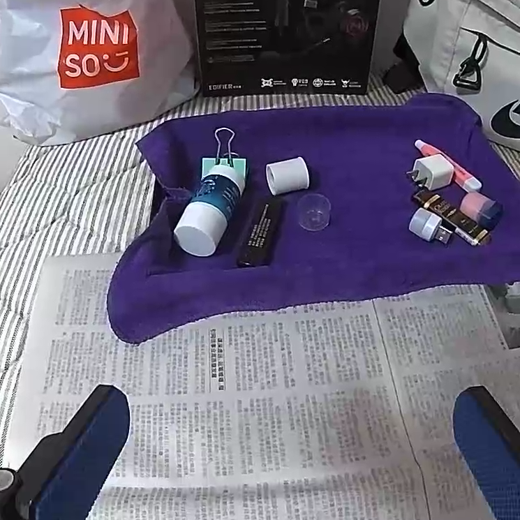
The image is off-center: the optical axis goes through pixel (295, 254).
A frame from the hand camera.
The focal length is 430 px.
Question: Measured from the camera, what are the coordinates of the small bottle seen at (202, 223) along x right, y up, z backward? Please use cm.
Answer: (-6.7, 3.6, -31.6)

